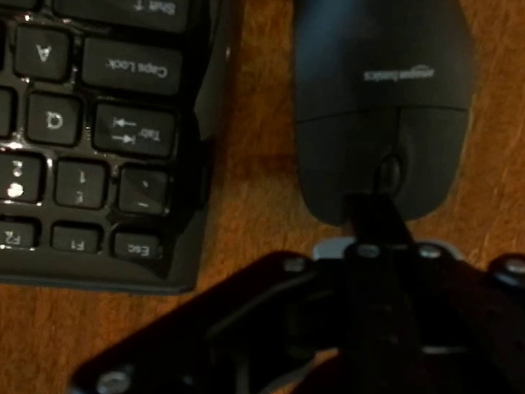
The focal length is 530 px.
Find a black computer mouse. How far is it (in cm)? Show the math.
Pixel: (382, 32)
Opposite edges: (294, 69), (473, 62)
Size in the image = sqrt((473 - 294)^2 + (69 - 62)^2) = 179 px
Physical size: about 5.8 cm
Depth = focal length * physical size / size in the image = 530 * 5.8 / 179 = 17.2 cm
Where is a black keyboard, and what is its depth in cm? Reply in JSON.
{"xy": [18, 30], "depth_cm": 15.3}
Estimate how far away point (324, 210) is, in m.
0.189
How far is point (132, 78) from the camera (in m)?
0.160
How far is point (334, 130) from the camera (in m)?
0.173
